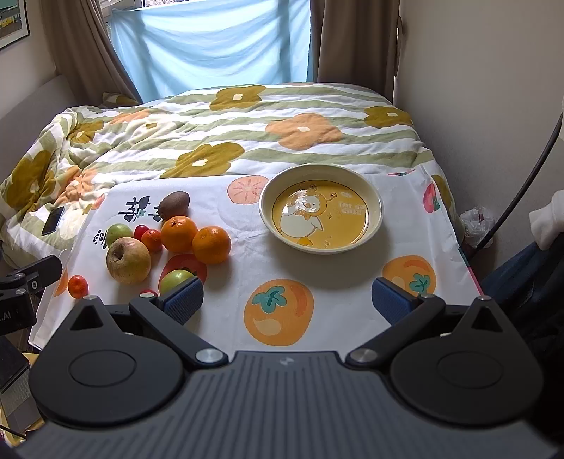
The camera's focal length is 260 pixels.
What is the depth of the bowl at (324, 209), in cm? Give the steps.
Physical size ≈ 19.6 cm
Edge pixels: (259, 204), (383, 213)
Apparent size = √((383 − 259)² + (213 − 204)²) = 124 px
Depth = focal length × physical size / apparent size = 260 × 19.6 / 124 = 41.1 cm
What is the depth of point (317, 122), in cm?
101.3
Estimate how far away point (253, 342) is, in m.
0.30
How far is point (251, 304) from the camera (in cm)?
33.4
